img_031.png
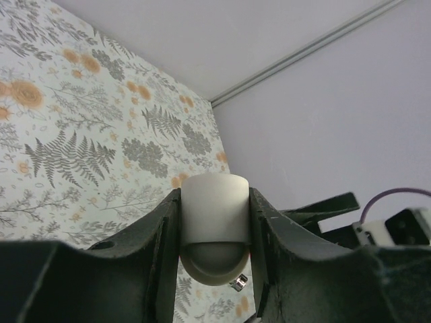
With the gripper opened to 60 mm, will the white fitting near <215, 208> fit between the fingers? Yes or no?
yes

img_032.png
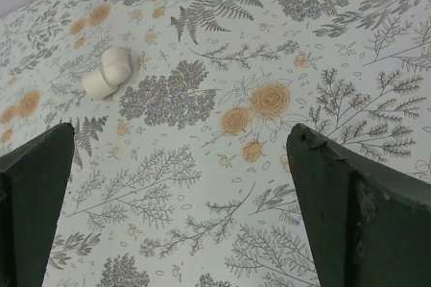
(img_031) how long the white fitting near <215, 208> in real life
Looks like 54 mm.

